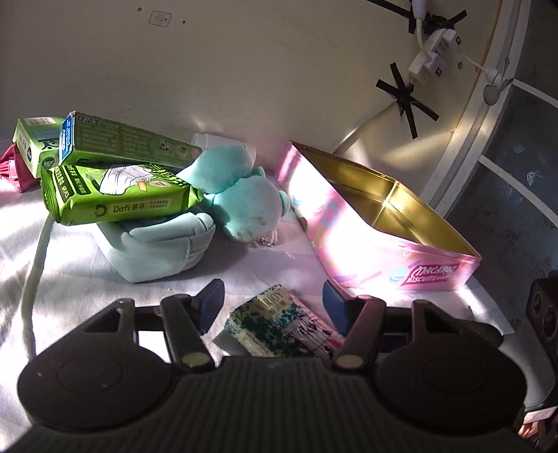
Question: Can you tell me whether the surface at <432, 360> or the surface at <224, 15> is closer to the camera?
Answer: The nearer one is the surface at <432, 360>.

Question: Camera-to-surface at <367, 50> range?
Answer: 39.0 cm from the camera.

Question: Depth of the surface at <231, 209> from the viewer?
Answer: 24.1 cm from the camera.

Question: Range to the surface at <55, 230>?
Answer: Around 16.9 cm.

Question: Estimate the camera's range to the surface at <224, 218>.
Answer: 24.1 cm or so.

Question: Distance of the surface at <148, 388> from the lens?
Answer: Looks like 4.8 cm.

